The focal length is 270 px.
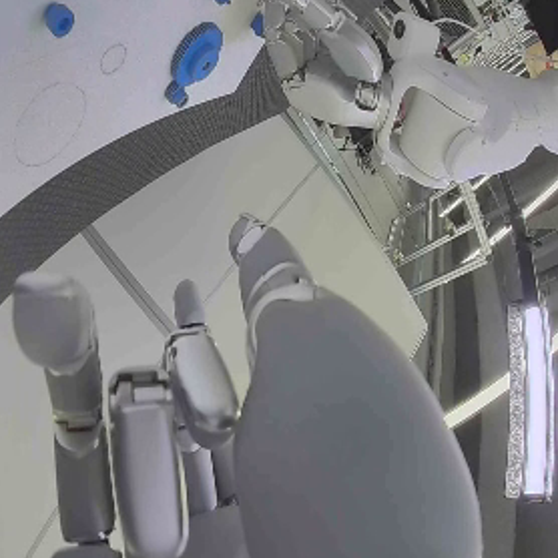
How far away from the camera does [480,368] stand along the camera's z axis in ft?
7.175

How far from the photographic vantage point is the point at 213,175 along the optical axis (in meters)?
1.108

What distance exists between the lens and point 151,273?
2.811 feet

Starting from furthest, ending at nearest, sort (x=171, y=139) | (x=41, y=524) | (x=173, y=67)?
(x=41, y=524), (x=171, y=139), (x=173, y=67)

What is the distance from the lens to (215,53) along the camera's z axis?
0.261 metres

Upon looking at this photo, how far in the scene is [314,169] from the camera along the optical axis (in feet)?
4.774

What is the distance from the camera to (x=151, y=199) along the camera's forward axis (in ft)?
3.035

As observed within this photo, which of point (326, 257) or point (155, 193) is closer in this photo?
point (155, 193)

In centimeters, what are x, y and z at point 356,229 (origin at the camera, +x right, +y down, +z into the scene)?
(40.4, -21.3, 140.7)

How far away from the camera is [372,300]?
4.448 feet

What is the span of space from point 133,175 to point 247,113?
30.8cm

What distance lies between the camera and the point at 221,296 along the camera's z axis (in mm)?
1009

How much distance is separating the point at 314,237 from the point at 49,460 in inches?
57.00

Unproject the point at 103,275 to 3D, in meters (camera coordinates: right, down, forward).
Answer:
(-0.552, -0.027, 0.754)

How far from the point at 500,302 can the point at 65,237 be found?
3.424m

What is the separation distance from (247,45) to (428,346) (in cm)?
284.6

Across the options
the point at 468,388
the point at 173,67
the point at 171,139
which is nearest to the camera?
the point at 173,67

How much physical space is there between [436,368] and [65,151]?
2841 millimetres

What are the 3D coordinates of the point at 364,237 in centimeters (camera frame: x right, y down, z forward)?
(44.9, -18.2, 141.1)

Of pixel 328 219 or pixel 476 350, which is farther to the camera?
pixel 476 350

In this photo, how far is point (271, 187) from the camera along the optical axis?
1.287 m

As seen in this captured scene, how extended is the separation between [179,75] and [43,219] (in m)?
0.202

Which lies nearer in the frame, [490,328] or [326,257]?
[326,257]
